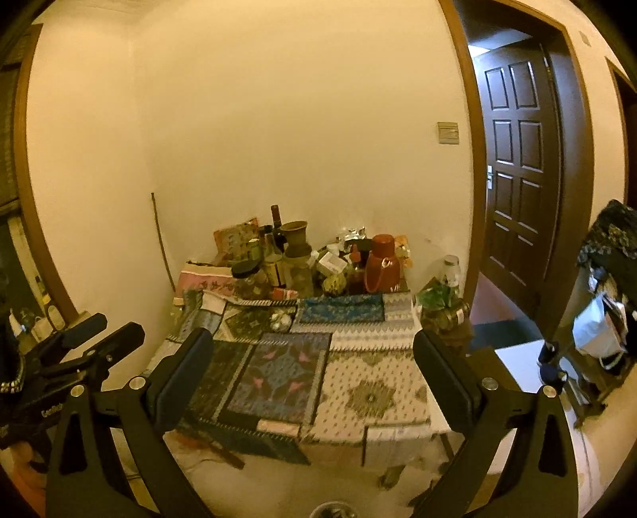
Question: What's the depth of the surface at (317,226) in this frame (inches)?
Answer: roughly 39.8 inches

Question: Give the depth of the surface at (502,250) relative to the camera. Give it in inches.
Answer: roughly 61.7 inches

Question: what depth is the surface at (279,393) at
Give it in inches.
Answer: roughly 18.9 inches

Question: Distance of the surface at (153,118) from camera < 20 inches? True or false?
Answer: false

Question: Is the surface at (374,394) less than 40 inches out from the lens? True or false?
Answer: true

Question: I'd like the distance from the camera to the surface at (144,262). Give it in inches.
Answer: roughly 41.5 inches

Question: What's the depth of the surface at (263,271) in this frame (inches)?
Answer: roughly 33.4 inches

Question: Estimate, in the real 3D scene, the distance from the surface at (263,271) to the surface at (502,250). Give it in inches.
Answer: roughly 74.2 inches

